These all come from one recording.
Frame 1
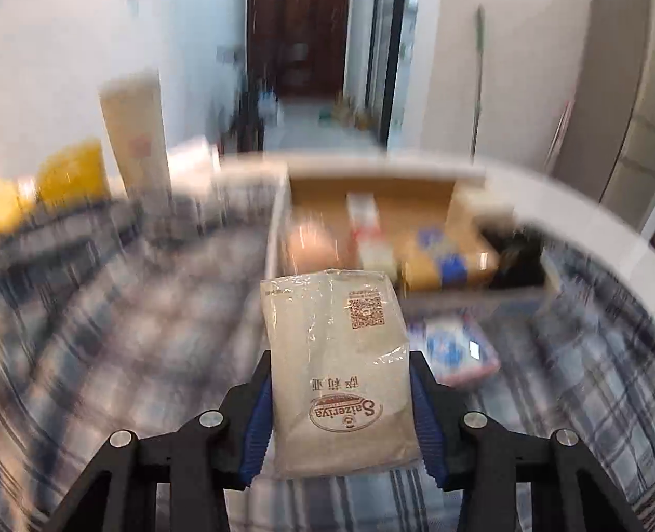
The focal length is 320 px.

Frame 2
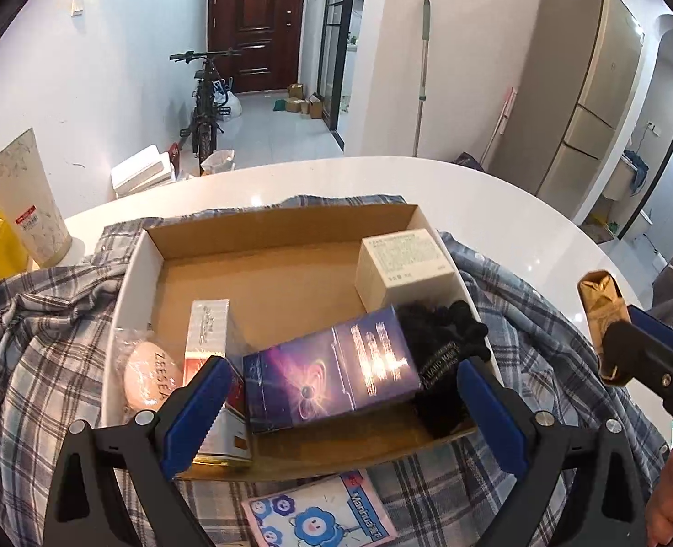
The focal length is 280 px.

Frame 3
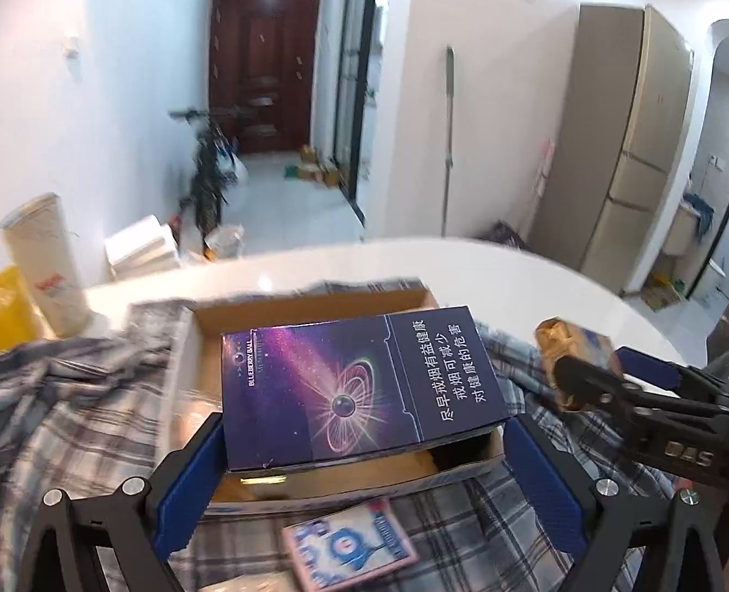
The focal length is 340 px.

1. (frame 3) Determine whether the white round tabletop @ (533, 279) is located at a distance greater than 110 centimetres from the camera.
no
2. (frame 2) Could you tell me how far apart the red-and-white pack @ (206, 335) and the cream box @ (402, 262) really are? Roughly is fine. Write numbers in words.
twelve centimetres
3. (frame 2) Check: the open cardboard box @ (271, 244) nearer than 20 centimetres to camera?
no
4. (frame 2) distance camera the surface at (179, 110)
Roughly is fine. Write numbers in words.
one hundred eighty-six centimetres
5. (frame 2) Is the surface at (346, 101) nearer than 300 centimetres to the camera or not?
yes
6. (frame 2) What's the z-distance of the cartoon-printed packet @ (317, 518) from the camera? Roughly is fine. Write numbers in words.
ten centimetres
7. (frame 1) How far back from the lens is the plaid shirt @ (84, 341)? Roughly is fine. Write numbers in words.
twenty centimetres
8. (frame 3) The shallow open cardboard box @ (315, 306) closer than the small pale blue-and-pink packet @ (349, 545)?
no
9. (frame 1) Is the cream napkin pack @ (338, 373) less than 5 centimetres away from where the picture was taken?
no
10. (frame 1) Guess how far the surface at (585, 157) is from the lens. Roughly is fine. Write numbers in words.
one hundred twenty-seven centimetres
